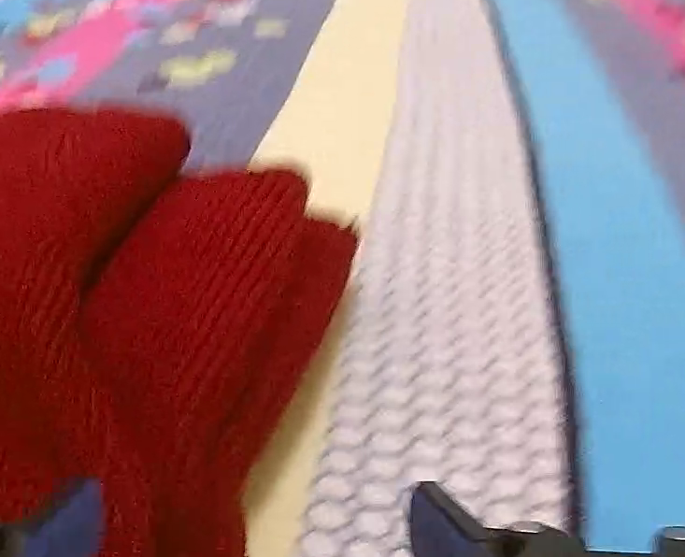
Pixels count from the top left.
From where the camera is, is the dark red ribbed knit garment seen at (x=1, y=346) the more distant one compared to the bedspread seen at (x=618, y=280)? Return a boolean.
False
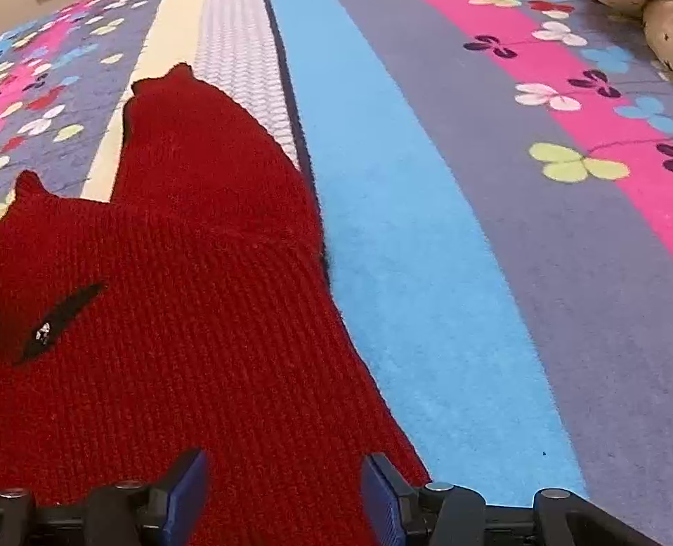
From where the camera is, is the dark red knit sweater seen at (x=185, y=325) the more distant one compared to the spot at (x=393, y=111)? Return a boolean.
False
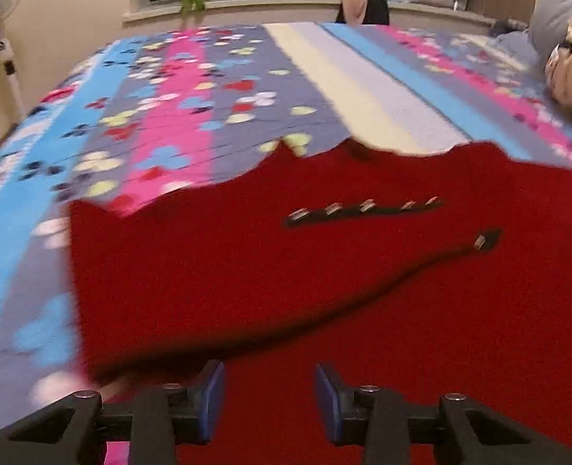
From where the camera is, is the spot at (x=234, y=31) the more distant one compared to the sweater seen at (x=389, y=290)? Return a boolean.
True
